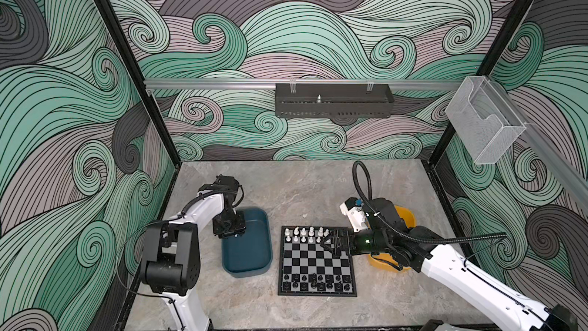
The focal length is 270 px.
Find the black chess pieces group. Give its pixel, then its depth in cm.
(312, 281), 85.0 cm
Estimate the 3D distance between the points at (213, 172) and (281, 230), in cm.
45.0
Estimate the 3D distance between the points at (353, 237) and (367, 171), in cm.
19.0
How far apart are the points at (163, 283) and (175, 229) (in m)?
0.100
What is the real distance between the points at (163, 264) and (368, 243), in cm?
44.3
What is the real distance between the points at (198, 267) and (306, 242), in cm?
46.9
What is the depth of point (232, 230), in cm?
84.8
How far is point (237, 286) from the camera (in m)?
0.877
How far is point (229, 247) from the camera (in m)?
0.961
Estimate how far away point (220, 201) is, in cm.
68.2
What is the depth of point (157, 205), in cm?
112.1
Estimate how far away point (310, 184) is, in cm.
116.8
